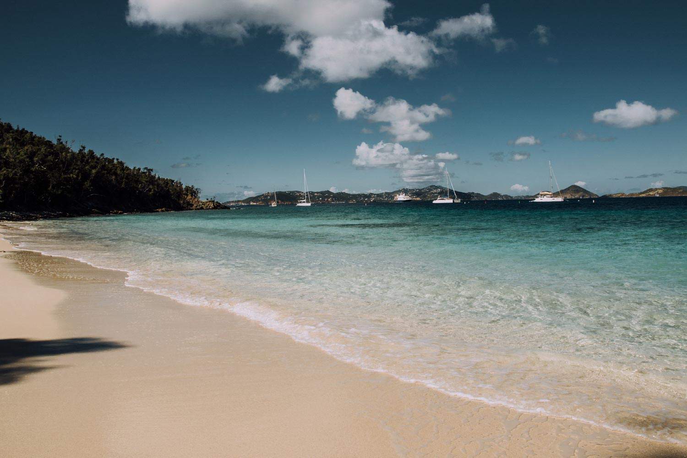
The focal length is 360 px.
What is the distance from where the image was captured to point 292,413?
11.6ft

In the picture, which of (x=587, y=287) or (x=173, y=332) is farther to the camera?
(x=587, y=287)

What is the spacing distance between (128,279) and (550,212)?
74.7 meters

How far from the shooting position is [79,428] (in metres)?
3.20

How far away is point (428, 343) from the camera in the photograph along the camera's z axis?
5691 millimetres

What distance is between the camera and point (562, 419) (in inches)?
140

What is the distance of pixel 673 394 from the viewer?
4.12 m

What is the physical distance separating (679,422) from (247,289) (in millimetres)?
8442

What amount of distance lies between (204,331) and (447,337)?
161 inches

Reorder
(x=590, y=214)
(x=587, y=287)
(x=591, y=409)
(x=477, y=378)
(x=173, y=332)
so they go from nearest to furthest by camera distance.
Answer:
(x=591, y=409) < (x=477, y=378) < (x=173, y=332) < (x=587, y=287) < (x=590, y=214)

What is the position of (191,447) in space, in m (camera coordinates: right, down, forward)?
(-1.25, 1.79, 2.98)

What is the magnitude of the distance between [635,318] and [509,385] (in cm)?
458

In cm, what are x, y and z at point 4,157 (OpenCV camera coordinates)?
(-5864, -1239, 6291)

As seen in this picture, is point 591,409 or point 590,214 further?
point 590,214

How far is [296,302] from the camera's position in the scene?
8.27m

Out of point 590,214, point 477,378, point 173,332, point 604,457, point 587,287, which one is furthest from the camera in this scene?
point 590,214

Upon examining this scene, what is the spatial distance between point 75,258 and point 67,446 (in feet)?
51.4

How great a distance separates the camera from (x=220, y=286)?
32.6ft

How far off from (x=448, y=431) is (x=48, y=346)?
5634 mm

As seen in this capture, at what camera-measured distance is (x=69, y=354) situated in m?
5.01

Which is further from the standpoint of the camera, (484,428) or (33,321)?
(33,321)

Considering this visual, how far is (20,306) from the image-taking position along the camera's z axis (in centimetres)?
752

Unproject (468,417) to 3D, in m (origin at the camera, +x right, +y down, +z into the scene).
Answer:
(1.23, 1.85, 3.57)
